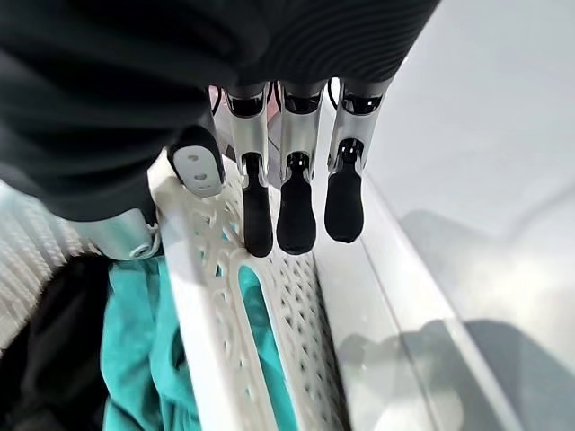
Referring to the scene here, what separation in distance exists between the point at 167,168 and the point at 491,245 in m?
0.222

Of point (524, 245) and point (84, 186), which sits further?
point (524, 245)

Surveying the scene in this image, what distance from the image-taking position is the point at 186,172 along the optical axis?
9.4 cm

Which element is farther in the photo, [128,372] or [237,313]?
[128,372]

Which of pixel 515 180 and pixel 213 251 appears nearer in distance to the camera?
pixel 213 251

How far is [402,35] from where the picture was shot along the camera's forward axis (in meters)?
0.061

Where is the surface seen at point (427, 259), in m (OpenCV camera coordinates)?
(0.129, 0.026, 0.239)

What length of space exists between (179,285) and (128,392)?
0.264ft

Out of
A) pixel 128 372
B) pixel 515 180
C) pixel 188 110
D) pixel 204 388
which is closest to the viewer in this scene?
pixel 188 110

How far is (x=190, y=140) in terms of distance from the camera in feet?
0.273

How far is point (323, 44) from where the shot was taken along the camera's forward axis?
6.0 cm

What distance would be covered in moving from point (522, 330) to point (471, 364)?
42mm

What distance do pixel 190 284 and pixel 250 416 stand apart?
44 millimetres

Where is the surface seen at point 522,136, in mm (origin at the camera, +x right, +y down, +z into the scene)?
(182, -68, 206)

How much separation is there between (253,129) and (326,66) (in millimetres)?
54

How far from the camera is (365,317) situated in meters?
0.232

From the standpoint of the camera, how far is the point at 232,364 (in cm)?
8.9

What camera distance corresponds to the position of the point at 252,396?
92mm

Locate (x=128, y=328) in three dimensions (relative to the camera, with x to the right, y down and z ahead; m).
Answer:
(-0.073, 0.050, 0.143)

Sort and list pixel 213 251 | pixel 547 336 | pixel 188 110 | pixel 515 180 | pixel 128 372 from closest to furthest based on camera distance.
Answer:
1. pixel 188 110
2. pixel 213 251
3. pixel 128 372
4. pixel 547 336
5. pixel 515 180

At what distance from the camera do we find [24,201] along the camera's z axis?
16.5 cm

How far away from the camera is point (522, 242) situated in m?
0.188

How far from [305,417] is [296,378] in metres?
0.016
